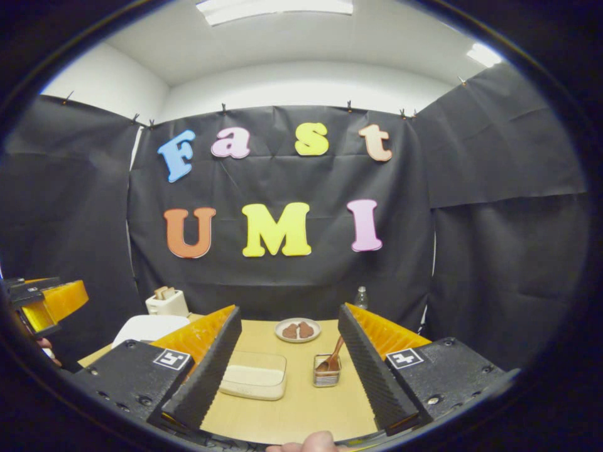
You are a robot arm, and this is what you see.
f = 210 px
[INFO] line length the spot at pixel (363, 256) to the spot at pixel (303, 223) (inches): 15
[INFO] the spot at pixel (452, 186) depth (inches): 37
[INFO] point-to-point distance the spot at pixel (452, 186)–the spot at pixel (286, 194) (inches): 40
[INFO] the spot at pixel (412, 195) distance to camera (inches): 45
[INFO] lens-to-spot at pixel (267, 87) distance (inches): 50
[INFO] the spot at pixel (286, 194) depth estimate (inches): 44
